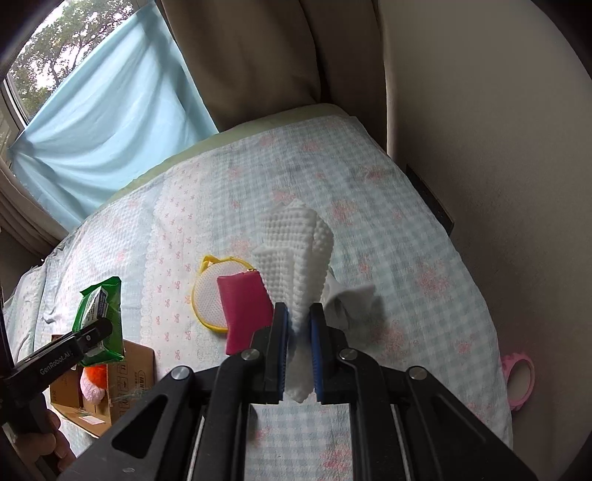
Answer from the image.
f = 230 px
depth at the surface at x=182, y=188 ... 49.9 cm.
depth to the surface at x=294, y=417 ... 21.4 cm.
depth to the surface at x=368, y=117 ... 61.3 cm.
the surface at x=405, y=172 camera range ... 64.2 cm.
